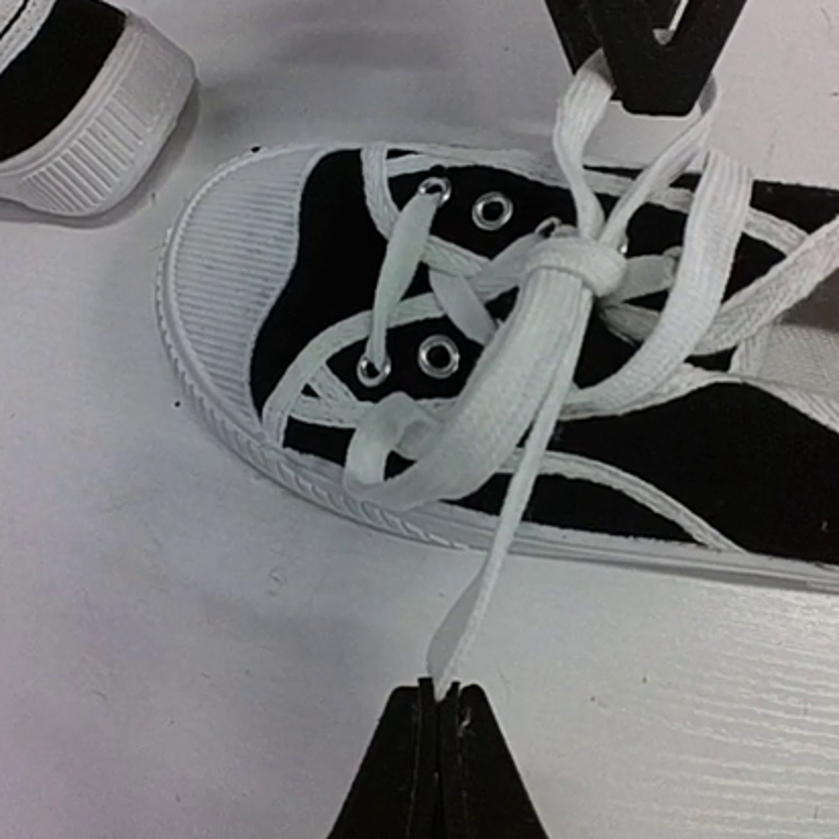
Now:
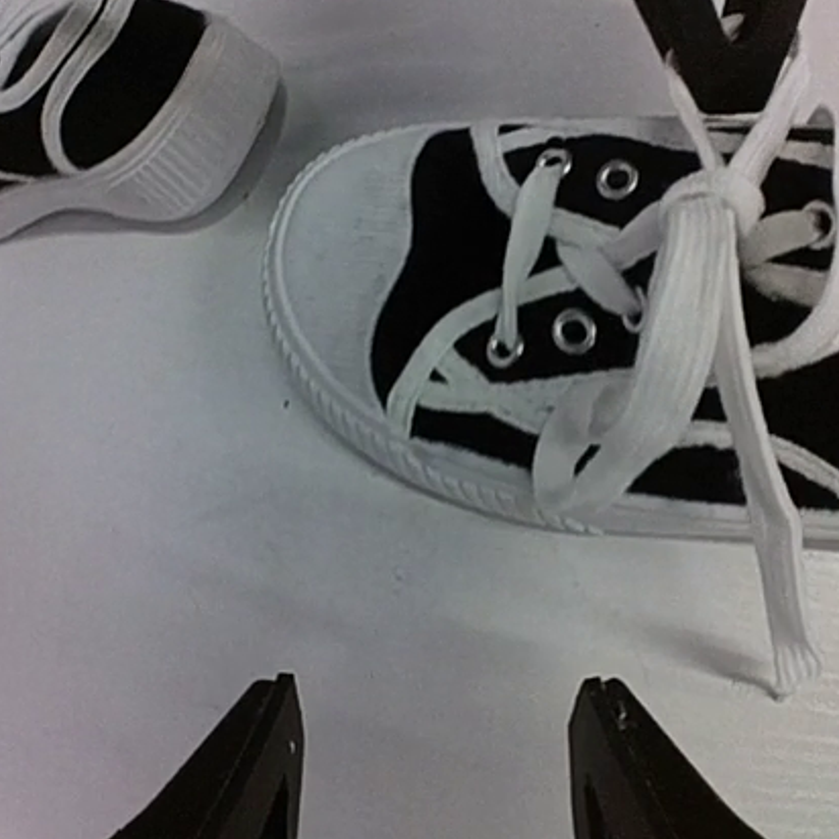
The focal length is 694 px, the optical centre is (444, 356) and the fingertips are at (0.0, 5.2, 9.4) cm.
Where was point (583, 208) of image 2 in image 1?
[456, 238]
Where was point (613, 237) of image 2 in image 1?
[483, 267]
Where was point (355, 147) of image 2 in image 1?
[252, 161]
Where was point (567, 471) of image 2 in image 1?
[423, 489]
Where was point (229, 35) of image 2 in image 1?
[146, 37]
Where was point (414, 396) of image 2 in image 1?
[287, 408]
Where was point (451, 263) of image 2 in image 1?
[331, 281]
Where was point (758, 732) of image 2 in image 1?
[616, 745]
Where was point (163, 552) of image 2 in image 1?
[56, 544]
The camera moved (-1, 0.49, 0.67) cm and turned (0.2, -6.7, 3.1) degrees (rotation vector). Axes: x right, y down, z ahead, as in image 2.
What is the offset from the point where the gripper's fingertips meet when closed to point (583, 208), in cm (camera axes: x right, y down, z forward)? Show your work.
Same point in image 1: (456, 238)
Lens distortion: too large to triangulate
Depth ≈ 13.6 cm
Right of the camera = (x - centre x) × depth / focal length = (583 - 444) × 13.6 / 694 = 2.7 cm
Down from the camera = (y - centre y) × depth / focal length = (208 - 356) × 13.6 / 694 = -2.9 cm
Offset = (right, down, depth) - fingertips = (2.7, -2.9, 13.6) - (0.0, 5.2, 9.4) = (2.7, -8.1, 4.2) cm
Between the fingers? no
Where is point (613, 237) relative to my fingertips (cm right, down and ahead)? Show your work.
Same point in image 1: (483, 267)
Lens distortion: too large to triangulate
Depth ≈ 13.1 cm
Right of the camera = (x - centre x) × depth / focal length = (613 - 444) × 13.1 / 694 = 3.2 cm
Down from the camera = (y - centre y) × depth / focal length = (237 - 356) × 13.1 / 694 = -2.2 cm
Offset = (right, down, depth) - fingertips = (3.2, -2.2, 13.1) - (0.0, 5.2, 9.4) = (3.2, -7.4, 3.7) cm
Between the fingers? no
